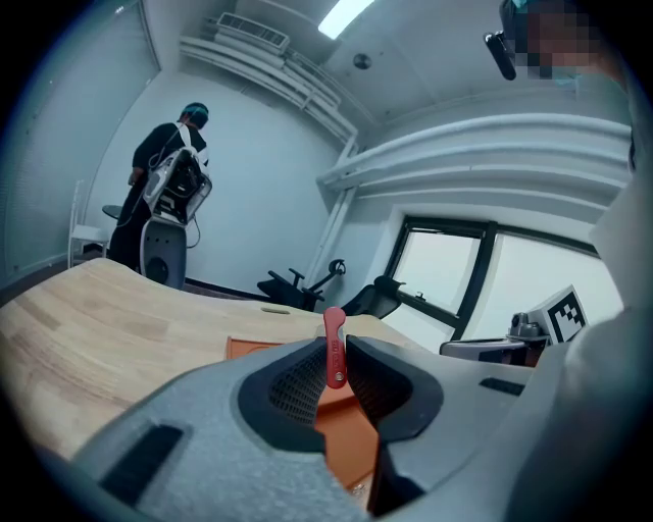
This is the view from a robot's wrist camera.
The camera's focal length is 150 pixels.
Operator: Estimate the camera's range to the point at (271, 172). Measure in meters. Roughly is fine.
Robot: 1.76
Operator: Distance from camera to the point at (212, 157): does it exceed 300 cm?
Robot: no
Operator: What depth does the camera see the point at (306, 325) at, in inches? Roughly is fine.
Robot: 21
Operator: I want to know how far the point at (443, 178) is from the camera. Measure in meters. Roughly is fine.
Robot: 1.10
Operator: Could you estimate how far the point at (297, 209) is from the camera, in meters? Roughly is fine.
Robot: 2.07
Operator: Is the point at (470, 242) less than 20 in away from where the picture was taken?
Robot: no
